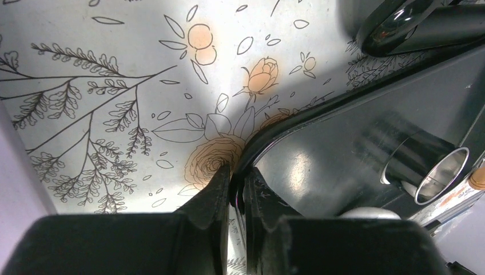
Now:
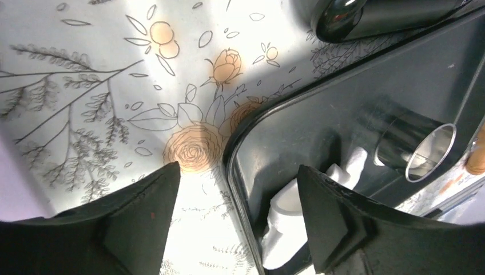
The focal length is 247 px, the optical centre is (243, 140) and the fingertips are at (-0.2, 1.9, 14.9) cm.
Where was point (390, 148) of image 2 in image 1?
[399, 167]
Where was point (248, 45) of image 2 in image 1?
[287, 54]
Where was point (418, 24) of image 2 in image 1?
[460, 41]
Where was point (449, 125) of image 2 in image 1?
[463, 148]
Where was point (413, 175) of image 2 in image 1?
[420, 196]
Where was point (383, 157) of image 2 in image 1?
[390, 176]
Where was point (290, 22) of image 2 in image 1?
[333, 31]
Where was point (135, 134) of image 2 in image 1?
[158, 146]
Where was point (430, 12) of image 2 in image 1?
[477, 29]
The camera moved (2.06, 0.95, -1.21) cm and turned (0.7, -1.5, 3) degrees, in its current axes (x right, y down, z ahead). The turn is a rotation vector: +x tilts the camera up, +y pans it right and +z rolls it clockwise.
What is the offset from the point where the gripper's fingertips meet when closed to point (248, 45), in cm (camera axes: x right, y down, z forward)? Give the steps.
In image 1: (287, 54)
Lens distortion: small
Corrected for the turn = (287, 54) rotated by (-0.7, 1.5, -3) degrees = (289, 55)
Disparity in x = 289 - 248 = 41 px
Pixels from centre = 289 - 243 = 46 px
Depth = (focal length × move right - pixels from centre × move ahead) / disparity = (247 × 2.06 - 46 × (-1.21)) / 41 = (508.82 - (-55.66)) / 41 = 564.48 / 41 = 13.8 cm
Right of the camera = (x - centre x) × depth / focal length = (248 - 243) × 13.8 / 247 = 0.3 cm
Down from the camera = (y - centre y) × depth / focal length = (45 - 140) × 13.8 / 247 = -5.3 cm
From the fingertips = (right, down, depth) - fingertips = (0.3, -5.3, 13.8) - (-0.2, 1.9, 14.9) = (0.5, -7.2, -1.1) cm
Between the fingers? no
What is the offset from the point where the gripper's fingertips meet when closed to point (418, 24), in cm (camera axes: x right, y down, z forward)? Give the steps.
In image 1: (460, 41)
Lens distortion: small
Corrected for the turn = (460, 41) rotated by (-0.7, 1.5, -3) degrees = (465, 31)
Disparity in x = 465 - 418 = 47 px
Pixels from centre = 465 - 243 = 222 px
Depth = (focal length × move right - pixels from centre × move ahead) / disparity = (247 × 2.06 - 222 × (-1.21)) / 47 = (508.82 - (-268.62)) / 47 = 777.44 / 47 = 16.5 cm
Right of the camera ≈ 11.9 cm
Down from the camera ≈ -7.9 cm
From the fingertips = (right, down, depth) - fingertips = (11.9, -7.9, 16.5) - (-0.2, 1.9, 14.9) = (12.1, -9.8, 1.6) cm
Between the fingers? no
